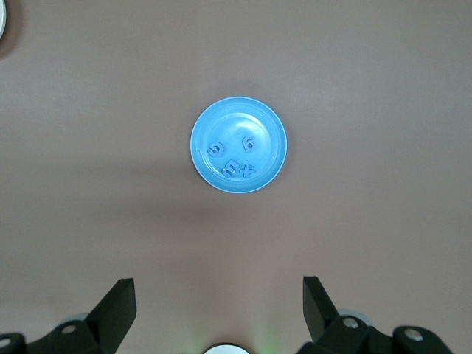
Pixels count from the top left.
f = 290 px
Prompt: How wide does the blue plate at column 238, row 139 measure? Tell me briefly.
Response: Maybe 0.197 m.

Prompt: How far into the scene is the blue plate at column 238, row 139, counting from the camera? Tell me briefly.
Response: Roughly 0.600 m from the viewpoint.

